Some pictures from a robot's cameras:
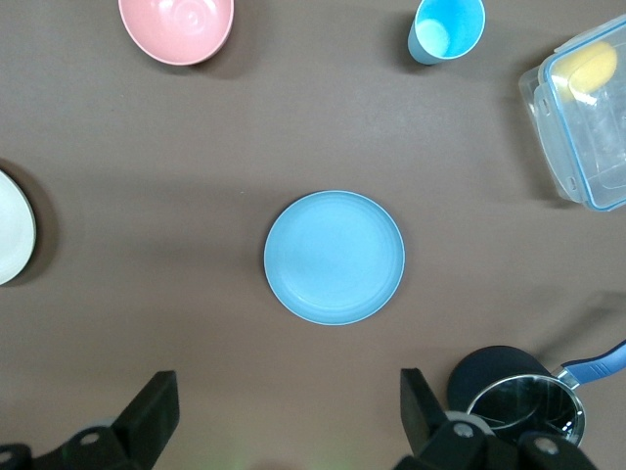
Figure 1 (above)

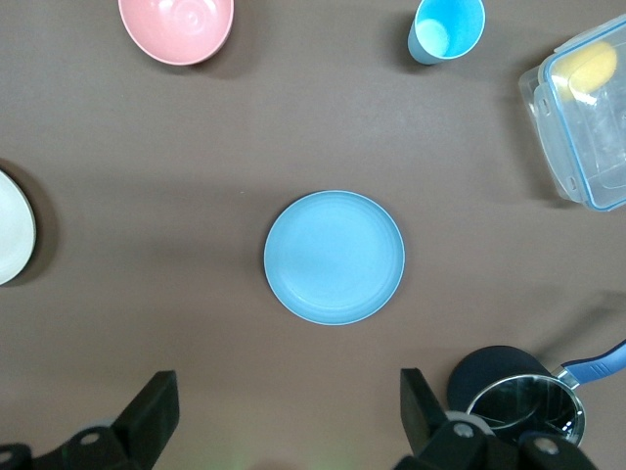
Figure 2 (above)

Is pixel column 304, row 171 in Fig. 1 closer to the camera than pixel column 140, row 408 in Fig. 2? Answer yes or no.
No.
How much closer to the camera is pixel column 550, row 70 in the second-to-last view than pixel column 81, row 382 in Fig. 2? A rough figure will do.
0.17 metres.
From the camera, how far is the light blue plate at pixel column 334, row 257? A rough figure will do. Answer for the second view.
Roughly 0.56 metres.
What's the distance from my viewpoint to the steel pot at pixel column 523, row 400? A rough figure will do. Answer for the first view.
Roughly 0.53 metres.
